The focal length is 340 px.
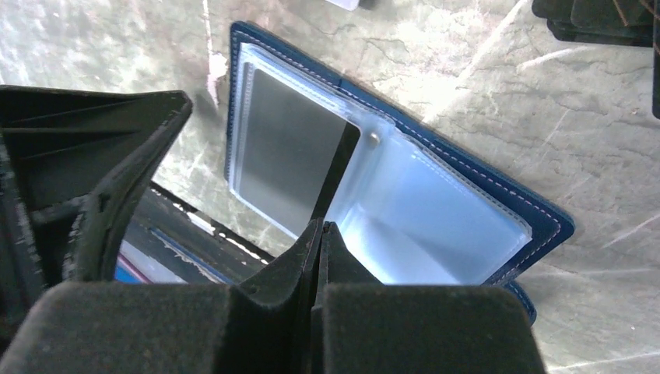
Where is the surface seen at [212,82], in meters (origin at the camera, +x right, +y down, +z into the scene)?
(-0.067, -0.056, 0.182)

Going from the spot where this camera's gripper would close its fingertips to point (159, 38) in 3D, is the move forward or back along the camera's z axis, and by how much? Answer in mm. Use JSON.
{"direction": "forward", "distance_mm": 37}

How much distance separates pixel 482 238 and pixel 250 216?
0.152 metres

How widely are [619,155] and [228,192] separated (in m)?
0.206

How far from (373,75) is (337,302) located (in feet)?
0.374

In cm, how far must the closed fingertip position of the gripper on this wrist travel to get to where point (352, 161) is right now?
3.2

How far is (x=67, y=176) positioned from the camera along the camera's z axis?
139mm

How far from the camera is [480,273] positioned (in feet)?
0.475

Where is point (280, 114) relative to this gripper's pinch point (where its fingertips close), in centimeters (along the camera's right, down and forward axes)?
(-2.0, -5.1, 0.7)

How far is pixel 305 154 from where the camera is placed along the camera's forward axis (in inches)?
6.34

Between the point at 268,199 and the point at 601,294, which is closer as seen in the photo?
the point at 601,294

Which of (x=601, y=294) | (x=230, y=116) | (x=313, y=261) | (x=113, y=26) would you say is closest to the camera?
(x=313, y=261)

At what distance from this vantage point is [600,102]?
0.098 meters

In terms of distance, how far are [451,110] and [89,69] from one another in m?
0.263

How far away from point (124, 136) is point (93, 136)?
0.012m

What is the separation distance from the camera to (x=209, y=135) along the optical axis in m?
0.209

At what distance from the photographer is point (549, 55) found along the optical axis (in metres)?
0.099

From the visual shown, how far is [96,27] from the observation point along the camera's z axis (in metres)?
0.213

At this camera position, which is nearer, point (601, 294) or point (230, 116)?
point (601, 294)

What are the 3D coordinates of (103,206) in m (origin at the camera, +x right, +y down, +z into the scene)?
(-0.092, 0.008, 0.132)

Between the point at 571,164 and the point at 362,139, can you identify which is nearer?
the point at 571,164

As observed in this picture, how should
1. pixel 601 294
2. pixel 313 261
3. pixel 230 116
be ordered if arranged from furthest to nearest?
pixel 230 116 > pixel 601 294 > pixel 313 261

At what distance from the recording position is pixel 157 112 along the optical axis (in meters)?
0.171

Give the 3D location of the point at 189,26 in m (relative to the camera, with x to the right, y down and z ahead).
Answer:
(-0.074, -0.081, 0.170)

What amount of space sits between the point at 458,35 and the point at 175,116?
0.139 meters

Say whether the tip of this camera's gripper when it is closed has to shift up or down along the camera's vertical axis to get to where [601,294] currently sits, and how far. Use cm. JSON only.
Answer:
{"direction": "down", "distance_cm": 2.3}

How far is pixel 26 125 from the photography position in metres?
0.145
